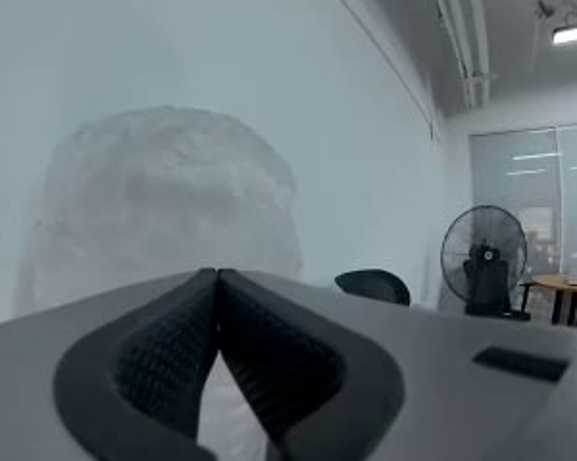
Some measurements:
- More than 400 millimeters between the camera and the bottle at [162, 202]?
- No.
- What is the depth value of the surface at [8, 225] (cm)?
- 25.9 centimeters.
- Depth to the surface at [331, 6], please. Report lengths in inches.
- 34.6 inches.
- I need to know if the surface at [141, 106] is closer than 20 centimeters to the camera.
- No.
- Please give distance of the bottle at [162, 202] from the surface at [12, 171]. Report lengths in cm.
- 24.9 centimeters.
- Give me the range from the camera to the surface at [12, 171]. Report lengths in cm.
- 24.9 centimeters.
